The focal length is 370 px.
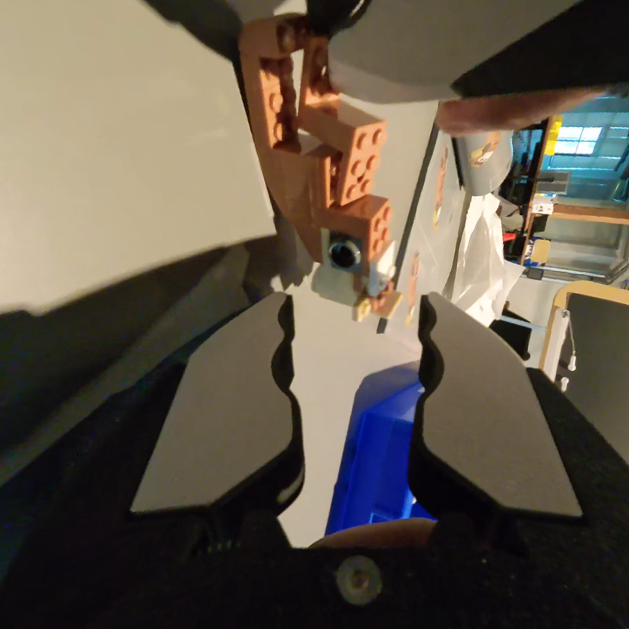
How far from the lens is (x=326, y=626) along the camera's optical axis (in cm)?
4.5

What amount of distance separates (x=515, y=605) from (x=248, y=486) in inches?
1.71

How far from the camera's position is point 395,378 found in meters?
0.333

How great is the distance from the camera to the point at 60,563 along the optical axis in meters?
0.058

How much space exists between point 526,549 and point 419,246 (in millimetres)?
267

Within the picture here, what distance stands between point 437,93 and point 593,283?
700 mm

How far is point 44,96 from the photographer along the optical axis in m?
0.078

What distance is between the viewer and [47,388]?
8.9 cm

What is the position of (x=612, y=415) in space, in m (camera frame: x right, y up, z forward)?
(0.482, -0.163, 0.538)

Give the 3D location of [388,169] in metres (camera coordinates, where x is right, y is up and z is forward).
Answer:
(0.046, 0.086, 0.221)

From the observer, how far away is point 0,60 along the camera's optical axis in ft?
0.235

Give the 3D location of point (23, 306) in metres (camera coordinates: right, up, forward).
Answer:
(-0.056, 0.001, 0.082)

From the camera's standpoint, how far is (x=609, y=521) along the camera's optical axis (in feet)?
0.179

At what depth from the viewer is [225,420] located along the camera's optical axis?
3.13 inches

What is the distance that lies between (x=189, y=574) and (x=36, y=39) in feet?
0.306

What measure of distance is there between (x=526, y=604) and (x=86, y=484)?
71 mm

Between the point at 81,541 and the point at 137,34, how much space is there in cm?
10.0

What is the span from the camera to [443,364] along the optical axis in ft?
0.294
